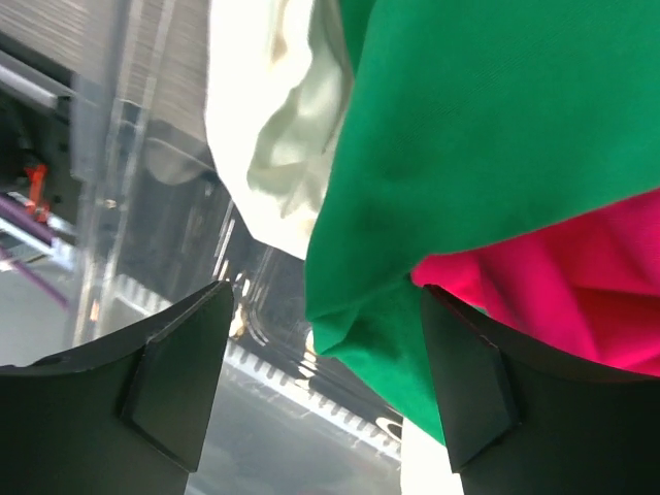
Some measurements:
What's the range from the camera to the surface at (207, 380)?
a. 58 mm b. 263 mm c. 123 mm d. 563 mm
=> c. 123 mm
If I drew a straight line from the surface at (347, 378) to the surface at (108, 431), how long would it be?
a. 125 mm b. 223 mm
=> b. 223 mm
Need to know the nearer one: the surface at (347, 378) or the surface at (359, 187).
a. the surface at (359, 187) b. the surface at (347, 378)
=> a. the surface at (359, 187)
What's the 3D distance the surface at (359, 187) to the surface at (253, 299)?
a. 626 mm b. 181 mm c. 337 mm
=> b. 181 mm
